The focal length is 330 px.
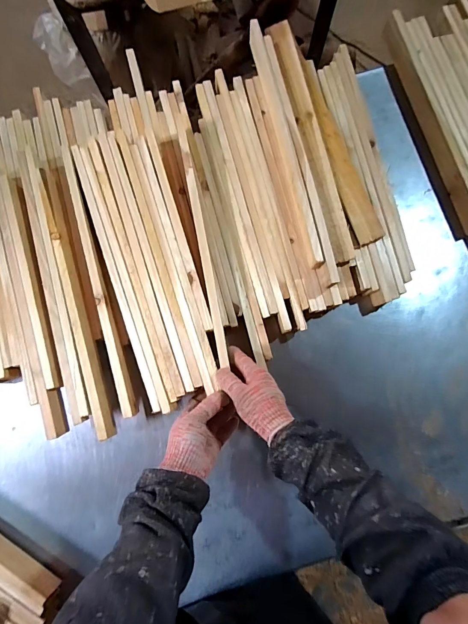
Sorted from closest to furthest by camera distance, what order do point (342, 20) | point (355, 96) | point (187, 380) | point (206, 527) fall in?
point (187, 380) → point (206, 527) → point (355, 96) → point (342, 20)

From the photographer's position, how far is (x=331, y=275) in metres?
0.560

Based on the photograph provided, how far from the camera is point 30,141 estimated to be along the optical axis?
649 mm

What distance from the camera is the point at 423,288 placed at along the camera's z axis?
66.2cm

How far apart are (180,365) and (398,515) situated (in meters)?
0.354

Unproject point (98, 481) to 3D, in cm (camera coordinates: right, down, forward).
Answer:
(-25.2, 31.6, 60.7)

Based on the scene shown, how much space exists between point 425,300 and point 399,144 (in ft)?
1.139

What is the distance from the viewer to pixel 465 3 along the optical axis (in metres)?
0.688

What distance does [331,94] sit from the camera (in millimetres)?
667

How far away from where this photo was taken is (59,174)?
647 mm

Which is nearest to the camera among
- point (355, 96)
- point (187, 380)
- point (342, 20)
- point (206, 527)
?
point (187, 380)

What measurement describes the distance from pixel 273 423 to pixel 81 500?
16.27 inches

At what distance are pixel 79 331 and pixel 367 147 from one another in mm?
644

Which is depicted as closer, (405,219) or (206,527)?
(206,527)

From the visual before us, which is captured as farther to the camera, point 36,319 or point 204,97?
point 204,97

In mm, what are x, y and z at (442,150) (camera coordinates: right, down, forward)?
(433, -334, 674)

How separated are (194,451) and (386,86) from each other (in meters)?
0.845

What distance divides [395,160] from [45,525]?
1.000 meters

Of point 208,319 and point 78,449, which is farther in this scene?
point 78,449

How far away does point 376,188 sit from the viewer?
630 mm

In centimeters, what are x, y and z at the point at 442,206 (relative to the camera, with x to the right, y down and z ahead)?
(44.4, -22.6, 69.5)

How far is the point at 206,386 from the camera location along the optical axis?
537mm

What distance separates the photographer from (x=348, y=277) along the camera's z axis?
60.5 cm
